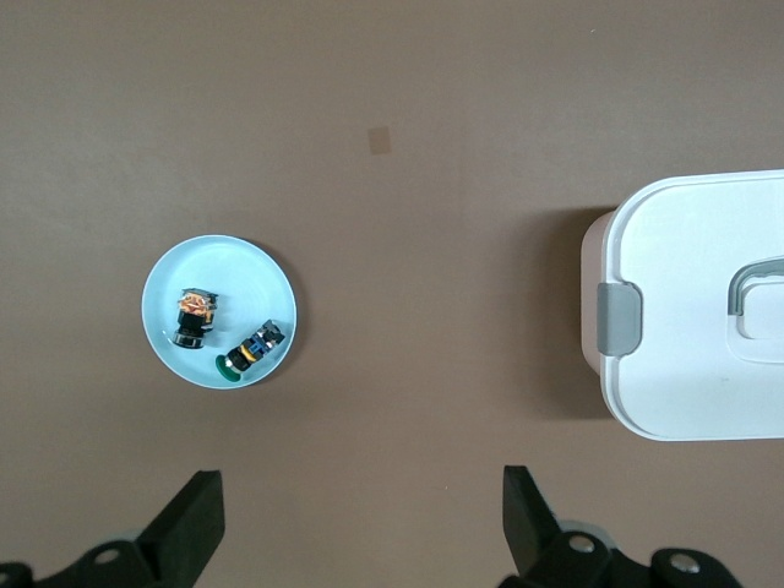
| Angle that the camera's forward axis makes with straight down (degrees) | 8 |
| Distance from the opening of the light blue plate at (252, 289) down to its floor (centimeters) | 1.6 |
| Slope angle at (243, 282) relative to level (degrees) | 2 |
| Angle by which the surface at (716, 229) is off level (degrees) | 0 |
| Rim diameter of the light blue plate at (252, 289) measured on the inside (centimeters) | 17.3 |
